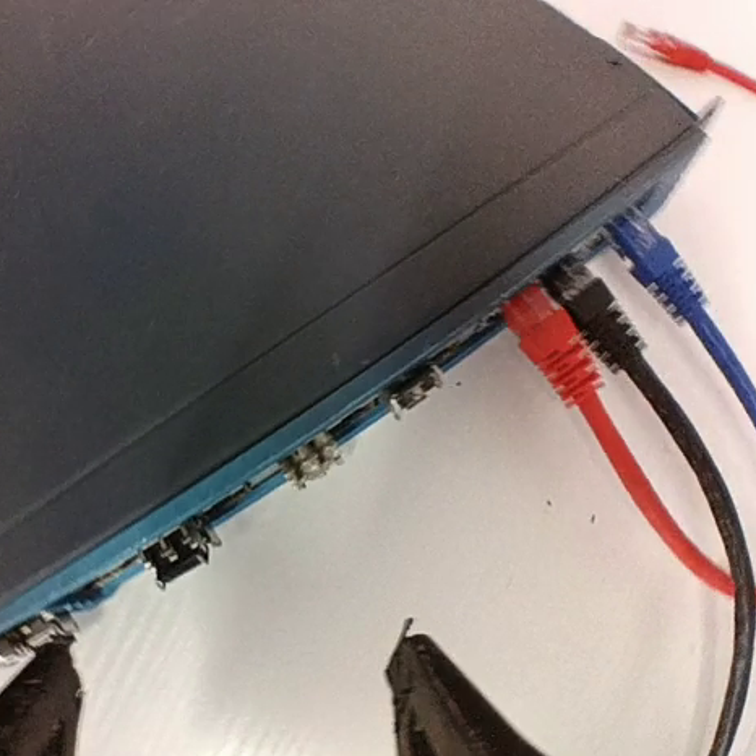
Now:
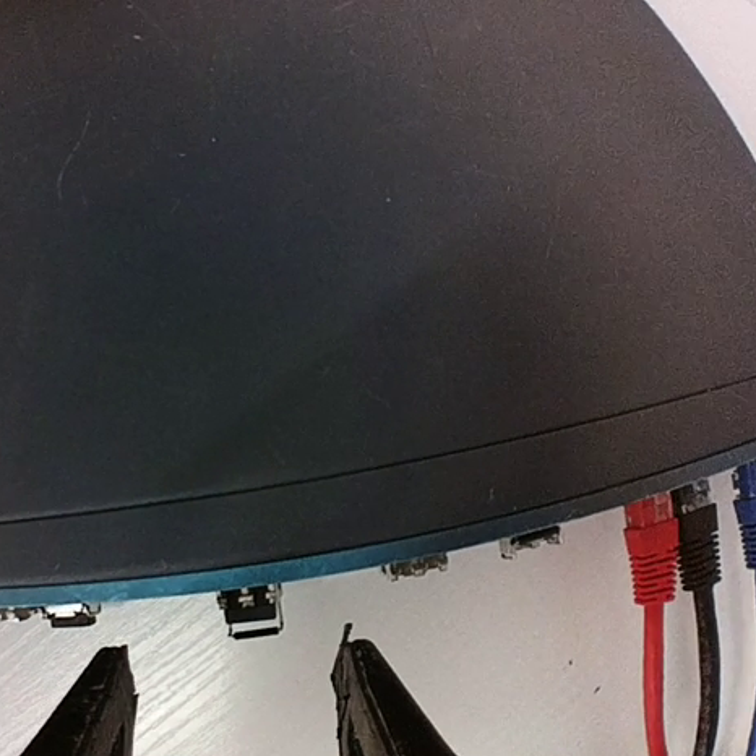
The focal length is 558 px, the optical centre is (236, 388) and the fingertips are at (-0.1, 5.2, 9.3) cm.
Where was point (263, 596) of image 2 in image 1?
[183, 544]
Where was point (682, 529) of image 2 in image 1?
[574, 315]
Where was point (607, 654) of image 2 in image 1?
[583, 478]
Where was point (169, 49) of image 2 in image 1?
out of view
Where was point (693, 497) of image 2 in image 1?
[570, 280]
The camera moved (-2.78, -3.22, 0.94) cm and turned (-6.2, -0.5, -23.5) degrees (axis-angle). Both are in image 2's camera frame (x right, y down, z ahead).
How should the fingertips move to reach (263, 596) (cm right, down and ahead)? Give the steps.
Same point in image 1: (183, 544)
Lens distortion: small
With the camera's turn undone = (183, 544) rotated by (6.2, 0.5, 23.5) degrees = (144, 450)
Parallax in y = 450 - 596 = -146 px
Pixels from centre = 450 - 388 = 62 px
Depth = (focal length * move down - pixels from centre * move ahead) / parallax = (558 * (-3.22) - 62 * 0.94) / (-146) = (-1796.76 - 58.28) / (-146) = -1855.04 / (-146) = 12.7 cm
Right of the camera: about 0.6 cm
Down from the camera: about 4.9 cm
From the fingertips = (right, down, depth) - fingertips = (0.6, 4.9, 12.7) - (-0.1, 5.2, 9.3) = (0.7, -0.3, 3.4) cm
Between the fingers? no
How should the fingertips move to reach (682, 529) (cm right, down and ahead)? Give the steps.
Same point in image 1: (574, 315)
Lens distortion: too large to triangulate
Estimated depth: about 10.9 cm
Right of the camera: about 11.5 cm
Down from the camera: about 3.6 cm
From the fingertips = (right, down, depth) - fingertips = (11.5, 3.6, 10.9) - (-0.1, 5.2, 9.3) = (11.6, -1.6, 1.6) cm
Between the fingers? no
